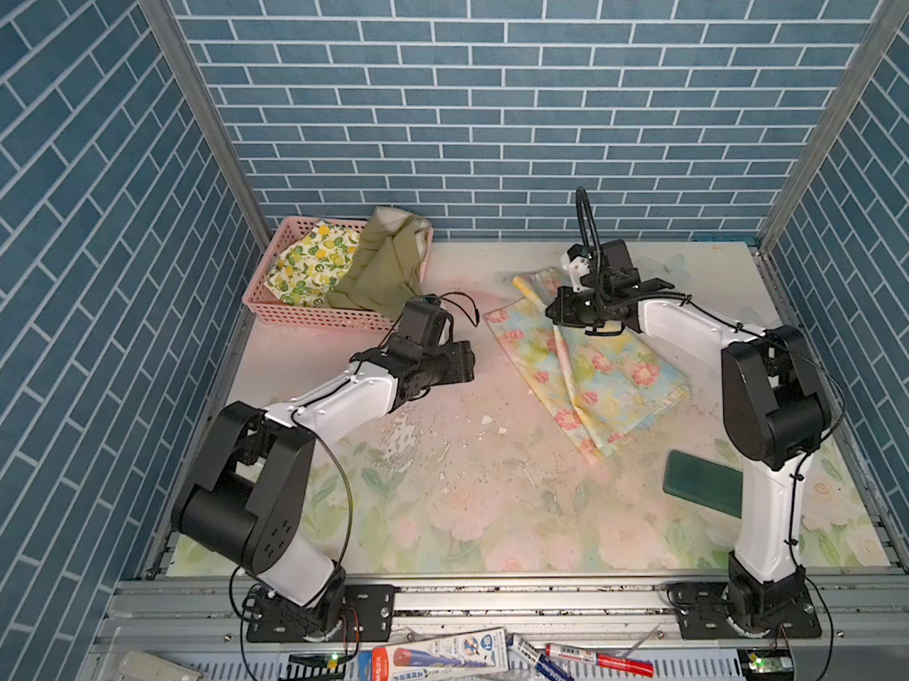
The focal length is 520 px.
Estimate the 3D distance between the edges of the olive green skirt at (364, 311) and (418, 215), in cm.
24.3
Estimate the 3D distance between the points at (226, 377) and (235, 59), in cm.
60.9
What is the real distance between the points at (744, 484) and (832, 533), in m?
0.35
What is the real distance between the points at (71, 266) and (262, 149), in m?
0.48
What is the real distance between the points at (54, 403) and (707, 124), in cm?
115.4
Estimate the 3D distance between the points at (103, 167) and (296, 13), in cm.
38.7
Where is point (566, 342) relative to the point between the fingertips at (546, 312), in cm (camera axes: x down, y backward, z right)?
5.8, -0.6, 3.9
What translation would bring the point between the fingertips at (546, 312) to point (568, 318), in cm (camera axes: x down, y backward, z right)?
0.5, 10.2, 2.7
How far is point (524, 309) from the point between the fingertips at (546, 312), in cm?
11.4
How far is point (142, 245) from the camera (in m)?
0.83
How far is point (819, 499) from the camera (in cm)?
86.9
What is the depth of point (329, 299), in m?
1.02
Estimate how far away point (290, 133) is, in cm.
105.5
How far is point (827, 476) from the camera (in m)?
0.90
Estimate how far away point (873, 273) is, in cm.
92.5
